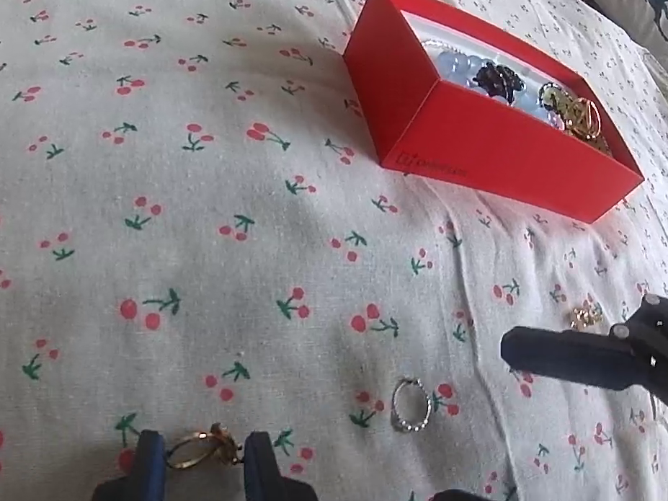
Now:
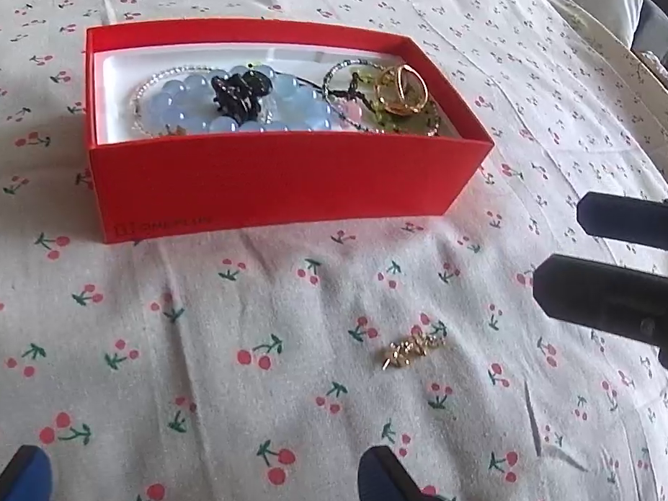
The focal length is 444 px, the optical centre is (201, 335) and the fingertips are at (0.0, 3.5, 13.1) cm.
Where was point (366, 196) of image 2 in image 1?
[558, 192]
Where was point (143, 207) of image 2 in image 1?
[431, 145]
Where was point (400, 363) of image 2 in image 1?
[579, 326]
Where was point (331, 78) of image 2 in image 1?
[543, 93]
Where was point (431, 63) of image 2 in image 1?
[598, 102]
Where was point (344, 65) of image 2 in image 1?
[548, 86]
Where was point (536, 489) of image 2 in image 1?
[653, 444]
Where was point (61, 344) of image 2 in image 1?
[379, 239]
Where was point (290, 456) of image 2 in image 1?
[530, 377]
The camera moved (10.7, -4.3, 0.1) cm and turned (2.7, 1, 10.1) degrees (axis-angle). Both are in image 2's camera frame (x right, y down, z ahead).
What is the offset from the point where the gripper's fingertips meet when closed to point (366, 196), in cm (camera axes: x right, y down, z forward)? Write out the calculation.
Match in image 1: (558, 192)
Lens distortion: too large to triangulate
Depth ≈ 18.4 cm
Right of the camera ≈ 7.5 cm
Down from the camera ≈ -6.3 cm
Offset = (right, down, depth) - fingertips = (7.5, -6.3, 18.4) - (0.0, 3.5, 13.1) = (7.5, -9.8, 5.3) cm
If I closed now, would that point be between the fingertips? no
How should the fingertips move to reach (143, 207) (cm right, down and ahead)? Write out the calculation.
Match in image 1: (431, 145)
Lens distortion: too large to triangulate
Depth ≈ 16.9 cm
Right of the camera ≈ -2.3 cm
Down from the camera ≈ -5.0 cm
Offset = (right, down, depth) - fingertips = (-2.3, -5.0, 16.9) - (0.0, 3.5, 13.1) = (-2.3, -8.5, 3.8) cm
If I closed now, would that point be between the fingertips? no
